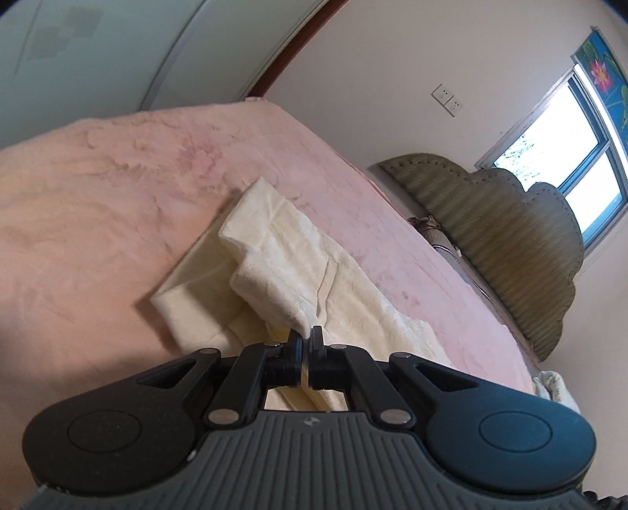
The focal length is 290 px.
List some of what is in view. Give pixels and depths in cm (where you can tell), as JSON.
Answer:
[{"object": "padded olive headboard", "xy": [499, 232], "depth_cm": 142.8}, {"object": "pink bedspread", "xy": [98, 204], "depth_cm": 15.8}, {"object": "window", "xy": [557, 157]}]

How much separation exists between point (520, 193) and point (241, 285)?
173.0 cm

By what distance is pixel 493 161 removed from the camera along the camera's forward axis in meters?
1.299

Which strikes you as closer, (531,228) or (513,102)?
(513,102)

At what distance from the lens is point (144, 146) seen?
0.220m

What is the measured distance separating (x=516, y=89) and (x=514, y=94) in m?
0.039

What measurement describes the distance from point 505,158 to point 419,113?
570 millimetres

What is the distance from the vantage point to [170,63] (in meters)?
0.615

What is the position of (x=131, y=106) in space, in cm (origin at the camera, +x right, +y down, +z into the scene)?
(-49.1, -43.4, 61.0)

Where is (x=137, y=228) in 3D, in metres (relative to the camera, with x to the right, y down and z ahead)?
(-0.116, -0.024, 0.172)

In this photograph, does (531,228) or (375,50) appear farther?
(531,228)

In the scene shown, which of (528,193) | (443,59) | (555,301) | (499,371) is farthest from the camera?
(555,301)

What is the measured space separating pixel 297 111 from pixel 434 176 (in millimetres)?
789

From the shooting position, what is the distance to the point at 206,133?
29.7 cm

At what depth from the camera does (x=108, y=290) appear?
137 millimetres

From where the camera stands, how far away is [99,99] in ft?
1.549

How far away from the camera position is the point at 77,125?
0.180m

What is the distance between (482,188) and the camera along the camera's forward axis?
134.0 centimetres
